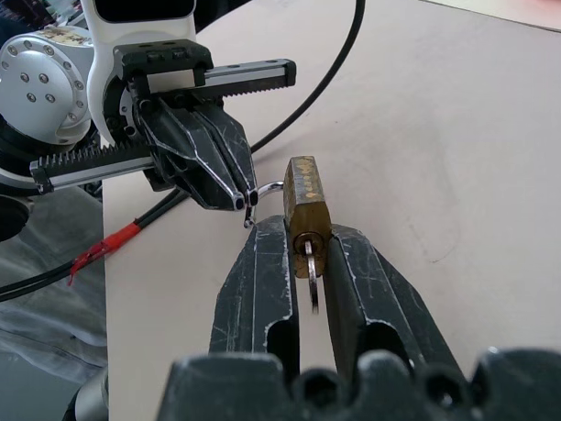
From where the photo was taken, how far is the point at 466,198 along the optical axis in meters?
0.20

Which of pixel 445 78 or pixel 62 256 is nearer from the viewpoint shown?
pixel 445 78

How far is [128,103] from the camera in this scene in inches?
6.35

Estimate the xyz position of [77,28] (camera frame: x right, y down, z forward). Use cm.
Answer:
(-12.1, -10.9, 21.5)

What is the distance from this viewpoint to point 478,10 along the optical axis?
317 millimetres

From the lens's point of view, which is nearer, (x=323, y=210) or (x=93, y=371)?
(x=323, y=210)

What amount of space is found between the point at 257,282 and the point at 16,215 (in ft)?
0.99

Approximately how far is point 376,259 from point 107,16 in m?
0.15

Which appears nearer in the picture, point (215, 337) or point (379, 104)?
point (215, 337)

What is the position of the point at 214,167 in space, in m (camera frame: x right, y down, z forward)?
(-0.022, -0.014, 0.121)

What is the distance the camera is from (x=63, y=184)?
152 millimetres

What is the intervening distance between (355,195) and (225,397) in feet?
0.64

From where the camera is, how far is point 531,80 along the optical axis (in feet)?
0.78

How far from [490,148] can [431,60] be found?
118 millimetres

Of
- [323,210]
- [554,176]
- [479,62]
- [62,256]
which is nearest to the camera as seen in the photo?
[323,210]

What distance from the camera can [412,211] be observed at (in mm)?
207

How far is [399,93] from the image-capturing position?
0.28 metres

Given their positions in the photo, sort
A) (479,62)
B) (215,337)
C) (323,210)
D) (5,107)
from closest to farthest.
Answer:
1. (215,337)
2. (323,210)
3. (5,107)
4. (479,62)

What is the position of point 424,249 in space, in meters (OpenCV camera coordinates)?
(0.075, 0.021, 0.189)

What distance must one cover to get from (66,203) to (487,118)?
2.397 feet

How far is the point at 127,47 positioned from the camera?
0.503 ft

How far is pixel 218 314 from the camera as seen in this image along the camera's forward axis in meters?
0.06
